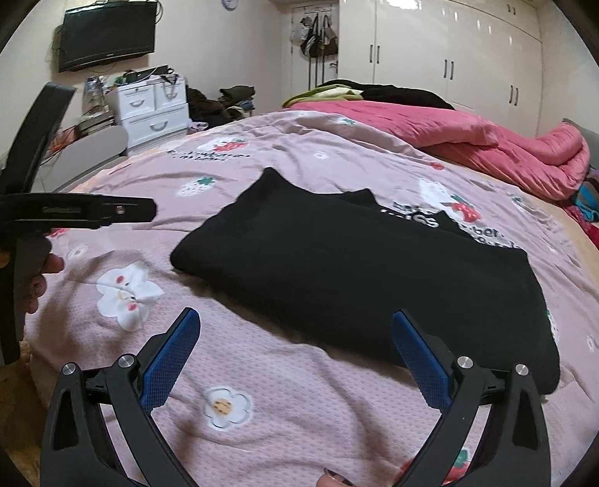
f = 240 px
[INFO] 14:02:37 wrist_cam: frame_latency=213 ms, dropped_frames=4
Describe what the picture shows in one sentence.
A black garment lies spread out on a bed with a pale flowered sheet, with black grippers in the foreground and white cabinets and a pink quilt behind.
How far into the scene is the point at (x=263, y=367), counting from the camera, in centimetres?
Maybe 15.2 centimetres.
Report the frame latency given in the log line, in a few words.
213 ms
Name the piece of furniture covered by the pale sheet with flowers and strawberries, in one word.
Bed
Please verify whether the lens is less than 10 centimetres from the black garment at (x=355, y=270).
no
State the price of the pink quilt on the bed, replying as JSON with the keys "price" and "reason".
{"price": null, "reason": "The photo doesn't show what the quilt cost."}
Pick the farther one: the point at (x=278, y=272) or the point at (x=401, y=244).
The point at (x=401, y=244) sits farther back.
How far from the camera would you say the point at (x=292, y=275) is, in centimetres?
19.8 centimetres.
